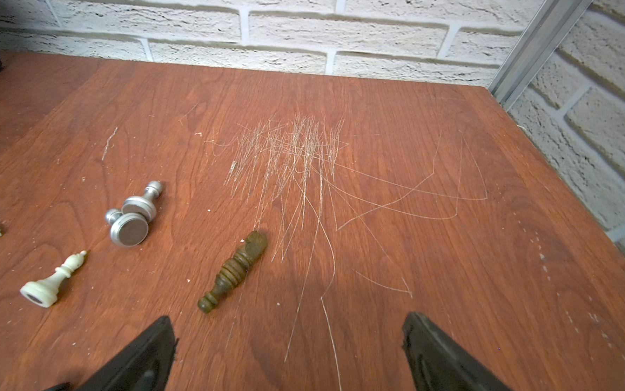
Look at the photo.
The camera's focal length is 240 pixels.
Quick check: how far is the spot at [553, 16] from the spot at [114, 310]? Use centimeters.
Approx. 57.2 cm
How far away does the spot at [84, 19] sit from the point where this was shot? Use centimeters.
Approx. 31.9 cm
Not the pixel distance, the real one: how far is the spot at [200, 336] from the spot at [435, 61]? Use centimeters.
Approx. 45.9 cm
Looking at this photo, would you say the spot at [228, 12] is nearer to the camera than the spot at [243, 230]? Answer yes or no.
No
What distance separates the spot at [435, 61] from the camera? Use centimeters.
Approx. 39.3 cm
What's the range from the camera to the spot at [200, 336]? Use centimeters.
Approx. 14.2 cm
